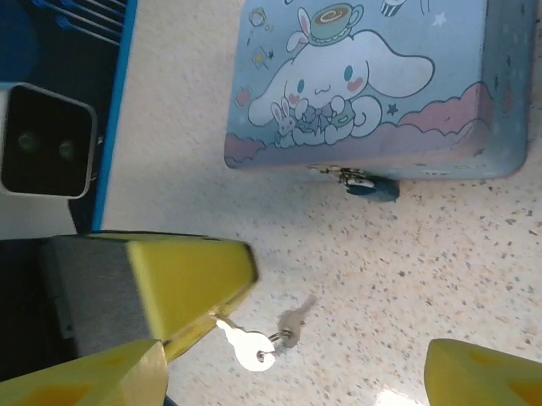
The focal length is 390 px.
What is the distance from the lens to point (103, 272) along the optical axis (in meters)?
0.13

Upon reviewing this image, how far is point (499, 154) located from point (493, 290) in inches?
2.91

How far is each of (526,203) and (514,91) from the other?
0.190ft

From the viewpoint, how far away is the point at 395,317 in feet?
0.79

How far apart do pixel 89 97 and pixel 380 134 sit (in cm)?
67.4

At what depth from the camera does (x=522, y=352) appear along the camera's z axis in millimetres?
187

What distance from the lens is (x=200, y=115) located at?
1.523ft

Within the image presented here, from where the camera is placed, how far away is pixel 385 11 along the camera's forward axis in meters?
0.19

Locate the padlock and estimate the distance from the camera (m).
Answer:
[373,185], 0.236 m

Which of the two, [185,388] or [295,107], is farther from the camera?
[185,388]

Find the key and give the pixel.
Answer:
[250,349]

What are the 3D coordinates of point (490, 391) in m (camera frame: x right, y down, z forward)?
(0.037, 0.032, 0.063)

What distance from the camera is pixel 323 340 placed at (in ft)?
0.92

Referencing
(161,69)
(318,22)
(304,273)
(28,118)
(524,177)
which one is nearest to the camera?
(28,118)

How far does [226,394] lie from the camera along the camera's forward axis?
35.6 centimetres

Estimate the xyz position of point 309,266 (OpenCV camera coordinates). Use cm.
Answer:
(3.0, 4.9, 30.3)

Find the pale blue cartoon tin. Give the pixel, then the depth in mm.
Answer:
(368, 69), 192 mm

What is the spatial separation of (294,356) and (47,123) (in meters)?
0.23

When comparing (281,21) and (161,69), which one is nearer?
(281,21)

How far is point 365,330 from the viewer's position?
0.843 feet
